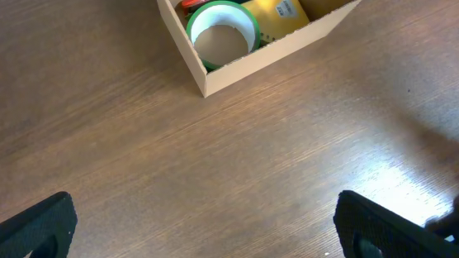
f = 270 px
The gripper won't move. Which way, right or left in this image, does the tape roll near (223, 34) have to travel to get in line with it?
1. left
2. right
1
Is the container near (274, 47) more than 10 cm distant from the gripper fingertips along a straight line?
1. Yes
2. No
1
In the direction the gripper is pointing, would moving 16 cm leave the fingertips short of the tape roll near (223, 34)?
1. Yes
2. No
1
